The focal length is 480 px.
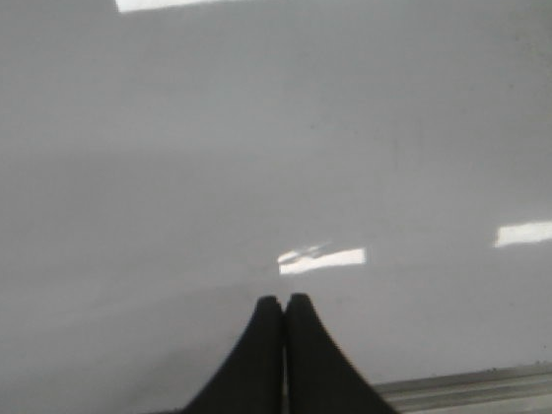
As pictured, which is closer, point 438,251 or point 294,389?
point 294,389

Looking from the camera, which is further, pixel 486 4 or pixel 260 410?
pixel 486 4

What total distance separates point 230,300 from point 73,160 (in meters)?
0.075

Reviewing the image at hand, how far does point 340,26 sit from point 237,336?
12.1cm

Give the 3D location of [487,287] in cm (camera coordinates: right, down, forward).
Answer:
(7.9, 3.0, 18.1)

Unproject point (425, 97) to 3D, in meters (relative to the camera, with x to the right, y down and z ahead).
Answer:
(0.056, -0.041, 0.180)

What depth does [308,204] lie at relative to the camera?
178mm

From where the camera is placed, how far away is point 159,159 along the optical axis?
0.173 metres

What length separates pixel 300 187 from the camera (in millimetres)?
177

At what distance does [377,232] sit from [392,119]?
0.139ft

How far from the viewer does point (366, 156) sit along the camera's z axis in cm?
17.8

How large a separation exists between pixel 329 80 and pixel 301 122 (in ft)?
0.062

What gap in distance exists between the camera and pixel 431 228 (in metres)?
0.179

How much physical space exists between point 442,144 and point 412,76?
0.091ft

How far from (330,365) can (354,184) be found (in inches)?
4.12

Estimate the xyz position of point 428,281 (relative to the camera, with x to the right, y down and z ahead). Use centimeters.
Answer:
(5.6, 2.8, 17.9)

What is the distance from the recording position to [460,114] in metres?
0.180

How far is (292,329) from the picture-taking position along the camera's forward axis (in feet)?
0.311

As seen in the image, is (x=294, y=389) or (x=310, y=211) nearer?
(x=294, y=389)

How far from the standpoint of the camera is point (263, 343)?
0.089 m

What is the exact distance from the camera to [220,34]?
17.4 cm
